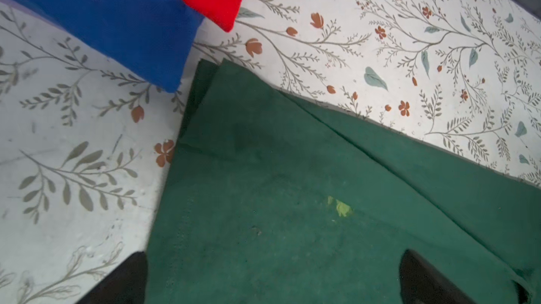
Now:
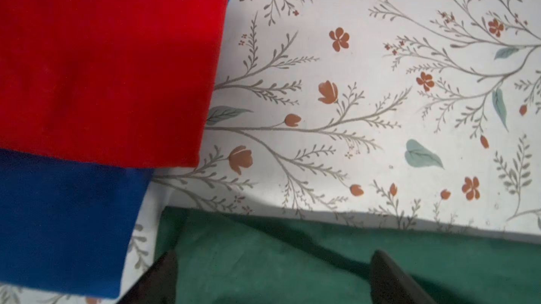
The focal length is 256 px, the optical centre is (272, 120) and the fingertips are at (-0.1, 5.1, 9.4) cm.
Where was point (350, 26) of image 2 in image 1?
out of view
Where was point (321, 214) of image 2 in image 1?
[306, 98]
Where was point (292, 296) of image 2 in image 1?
[287, 135]
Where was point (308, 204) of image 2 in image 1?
[298, 90]
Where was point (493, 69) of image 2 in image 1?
[423, 38]
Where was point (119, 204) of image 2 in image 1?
[182, 30]
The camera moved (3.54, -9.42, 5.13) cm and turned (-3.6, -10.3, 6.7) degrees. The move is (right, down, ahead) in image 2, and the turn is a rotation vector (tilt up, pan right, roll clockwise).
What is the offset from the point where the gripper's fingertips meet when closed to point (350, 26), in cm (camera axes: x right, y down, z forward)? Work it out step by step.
In image 1: out of view, so can't triangulate
Depth by eye ≈ 19.1 cm
Right of the camera ≈ 5.8 cm
Down from the camera ≈ -6.6 cm
From the fingertips = (right, down, depth) - fingertips = (5.8, -6.6, 19.1) - (-0.1, 5.1, 9.4) = (5.9, -11.7, 9.7) cm
Between the fingers? no
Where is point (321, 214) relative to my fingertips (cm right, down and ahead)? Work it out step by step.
In image 1: (306, 98)
Lens distortion: small
Without the rotation = (306, 98) rotated by (3.6, 10.3, -6.7) degrees = (351, 74)
Parallax in y = 74 - 214 = -140 px
Pixels from centre = 74 - 120 = -46 px
Depth = (focal length · move down - pixels from centre · move ahead) / parallax = (256 · (-9.42) - (-46) · 5.13) / (-140) = (-2411.52 - (-235.98)) / (-140) = -2175.54 / (-140) = 15.5 cm
Right of the camera ≈ 3.0 cm
Down from the camera ≈ 5.3 cm
From the fingertips = (right, down, depth) - fingertips = (3.0, 5.3, 15.5) - (-0.1, 5.1, 9.4) = (3.1, 0.2, 6.1) cm
Between the fingers? no
